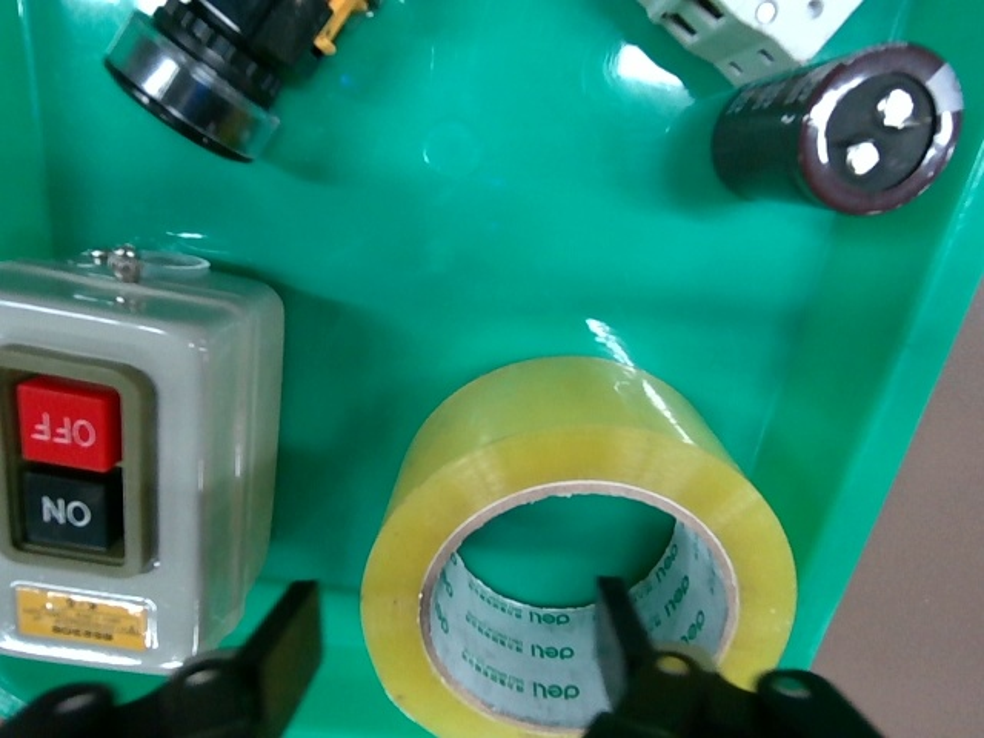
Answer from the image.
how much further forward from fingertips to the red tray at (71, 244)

no red tray in view

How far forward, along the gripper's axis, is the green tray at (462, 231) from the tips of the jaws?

around 0.7 cm

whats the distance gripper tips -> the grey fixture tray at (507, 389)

grey fixture tray not found

